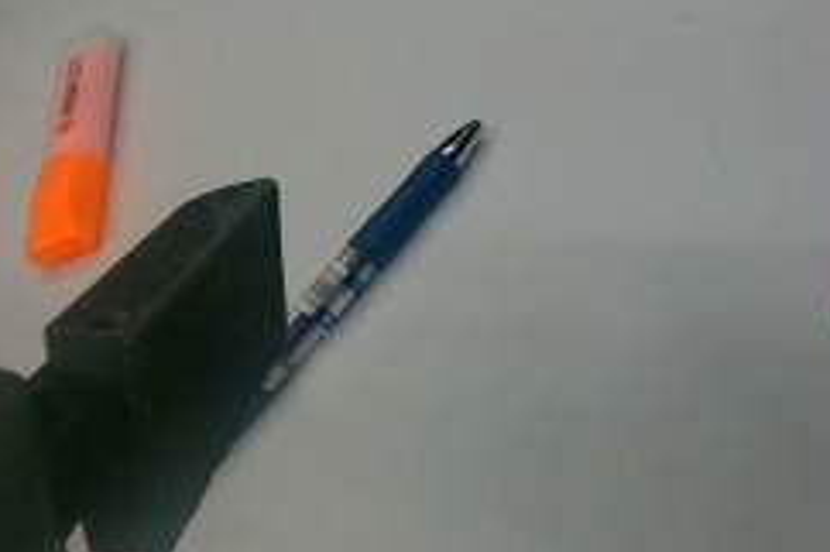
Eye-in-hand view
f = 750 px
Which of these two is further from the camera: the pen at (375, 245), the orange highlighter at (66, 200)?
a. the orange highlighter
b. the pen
a
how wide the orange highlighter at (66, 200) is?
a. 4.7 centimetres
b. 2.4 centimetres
b
